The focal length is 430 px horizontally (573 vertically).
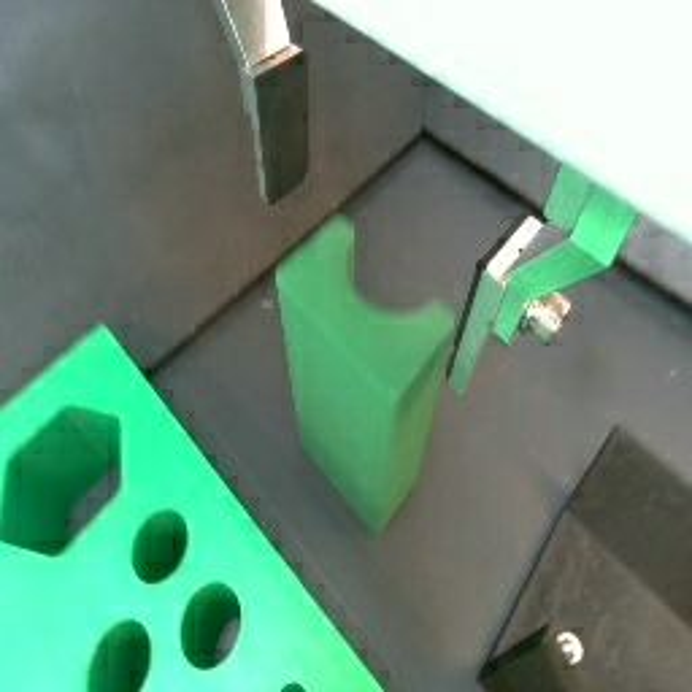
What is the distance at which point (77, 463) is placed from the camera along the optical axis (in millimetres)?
211

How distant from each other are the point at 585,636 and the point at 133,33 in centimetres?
32.8

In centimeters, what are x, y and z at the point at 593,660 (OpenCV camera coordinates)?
(11.1, 10.2, 18.2)

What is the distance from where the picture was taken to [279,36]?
138 mm

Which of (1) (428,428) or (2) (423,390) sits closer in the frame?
(2) (423,390)

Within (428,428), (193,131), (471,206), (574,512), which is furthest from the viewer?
(471,206)

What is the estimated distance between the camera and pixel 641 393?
0.250m

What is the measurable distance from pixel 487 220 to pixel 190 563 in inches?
10.56

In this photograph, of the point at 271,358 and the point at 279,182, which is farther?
the point at 271,358

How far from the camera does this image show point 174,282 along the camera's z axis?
0.841ft

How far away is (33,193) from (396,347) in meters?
0.203

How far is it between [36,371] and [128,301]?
53 millimetres

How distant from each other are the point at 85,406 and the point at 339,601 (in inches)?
5.36

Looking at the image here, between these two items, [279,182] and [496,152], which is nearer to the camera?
[279,182]

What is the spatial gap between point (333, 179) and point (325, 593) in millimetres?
212

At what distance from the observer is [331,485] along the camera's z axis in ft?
0.744

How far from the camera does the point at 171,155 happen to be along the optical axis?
253 mm

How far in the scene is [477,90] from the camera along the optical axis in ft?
0.245

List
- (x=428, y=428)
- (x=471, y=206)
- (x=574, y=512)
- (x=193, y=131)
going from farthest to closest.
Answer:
(x=471, y=206) → (x=193, y=131) → (x=574, y=512) → (x=428, y=428)

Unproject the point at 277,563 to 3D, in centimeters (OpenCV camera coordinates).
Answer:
(-2.3, 6.1, 16.0)

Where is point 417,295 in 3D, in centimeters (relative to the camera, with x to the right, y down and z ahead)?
(5.4, -2.7, 28.6)

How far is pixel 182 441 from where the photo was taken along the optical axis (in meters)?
0.183

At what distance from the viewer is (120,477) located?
0.748 feet
